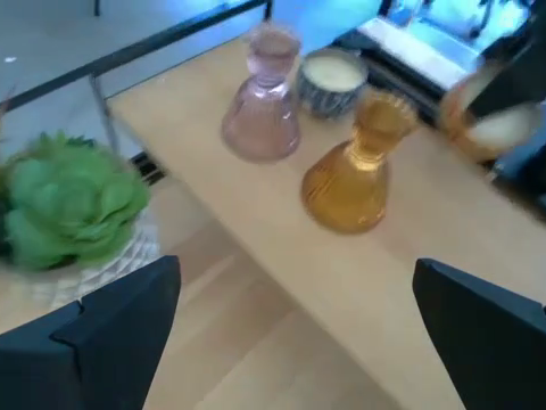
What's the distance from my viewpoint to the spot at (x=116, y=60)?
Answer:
30.0 cm
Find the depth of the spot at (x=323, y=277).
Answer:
25.9 cm
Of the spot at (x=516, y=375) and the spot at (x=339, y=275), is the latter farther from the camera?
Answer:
yep
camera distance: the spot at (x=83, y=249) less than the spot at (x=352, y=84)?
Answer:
yep
